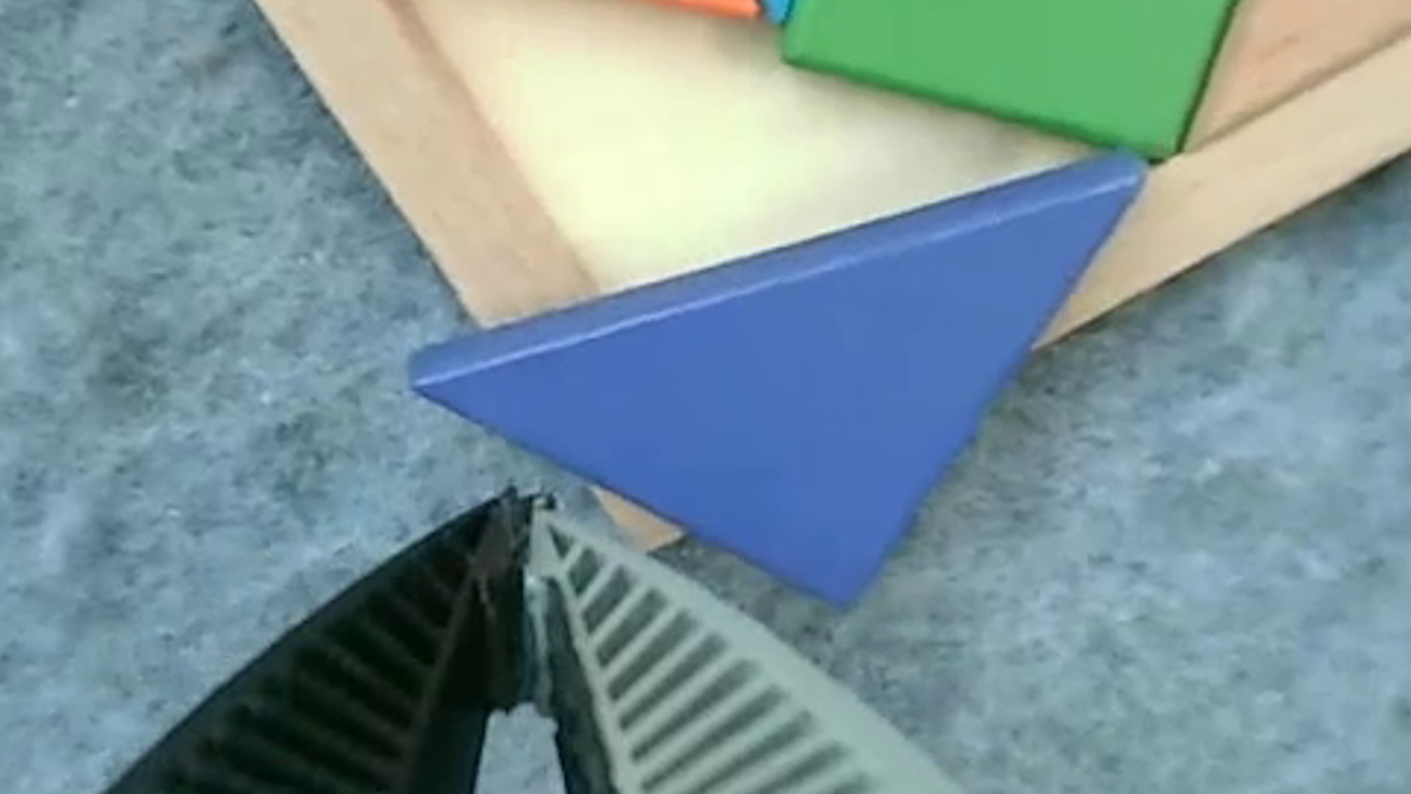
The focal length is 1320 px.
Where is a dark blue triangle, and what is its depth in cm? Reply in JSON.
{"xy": [780, 398], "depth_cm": 11.9}
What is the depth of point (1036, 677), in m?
0.144
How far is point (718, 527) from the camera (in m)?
0.123
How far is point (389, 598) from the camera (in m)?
0.112
